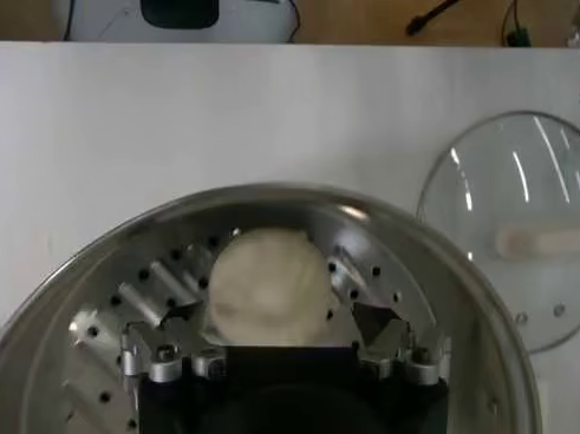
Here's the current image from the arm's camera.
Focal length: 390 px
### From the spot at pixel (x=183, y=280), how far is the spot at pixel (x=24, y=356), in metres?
0.092 metres or so.

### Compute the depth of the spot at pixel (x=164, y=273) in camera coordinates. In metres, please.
Roughly 0.235 metres.

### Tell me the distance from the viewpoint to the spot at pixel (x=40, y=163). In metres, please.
0.342 metres or so.

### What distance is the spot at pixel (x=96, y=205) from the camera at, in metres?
Close to 0.356 metres.

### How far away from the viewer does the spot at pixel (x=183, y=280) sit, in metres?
0.239 metres.

